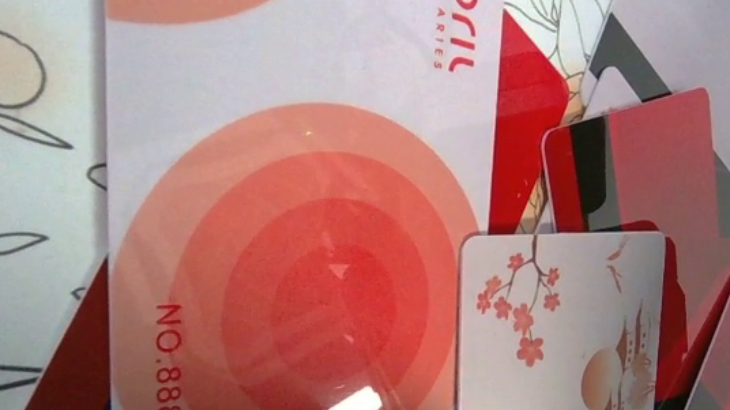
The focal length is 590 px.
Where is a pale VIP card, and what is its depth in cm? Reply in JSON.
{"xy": [303, 82], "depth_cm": 7.1}
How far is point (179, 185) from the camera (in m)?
0.064
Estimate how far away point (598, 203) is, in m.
0.111
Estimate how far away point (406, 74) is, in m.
0.081
